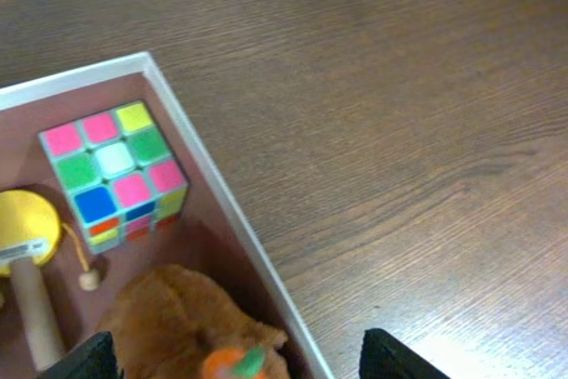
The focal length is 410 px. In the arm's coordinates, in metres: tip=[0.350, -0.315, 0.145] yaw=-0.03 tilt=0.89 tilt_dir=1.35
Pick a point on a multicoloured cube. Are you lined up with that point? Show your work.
Multicoloured cube: pixel (119, 171)
Going straight down, the gripper lands at: (180, 370)
Offset right in the picture: about -0.042 m
Offset up in the picture: about 0.091 m
Picture right, in the arm's axes = (cos(yaw), sin(yaw)) = (cos(-0.03), sin(-0.03)) = (1.000, -0.030)
Picture up, in the arm's axes = (-sin(yaw), cos(yaw)) = (0.030, 1.000)
Move = offset right * picture right + offset up * picture up = -0.042 * (1.000, -0.030) + 0.091 * (0.030, 1.000) = (-0.039, 0.092) m
Goal = tip + move = (0.350, -0.315) + (-0.039, 0.092) = (0.311, -0.223) m
Length of the move = sqrt((-0.039)^2 + 0.092^2) = 0.100 m
Lined up (within 0.02 m)? 0.100 >= 0.02, so no
